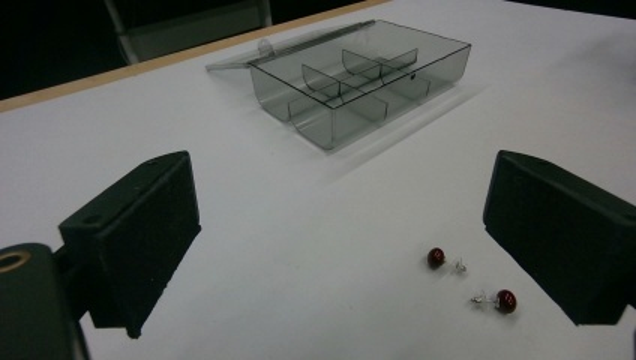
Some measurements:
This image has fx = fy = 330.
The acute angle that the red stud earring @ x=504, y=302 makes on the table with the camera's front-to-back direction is 55°.
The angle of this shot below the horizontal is 41°.
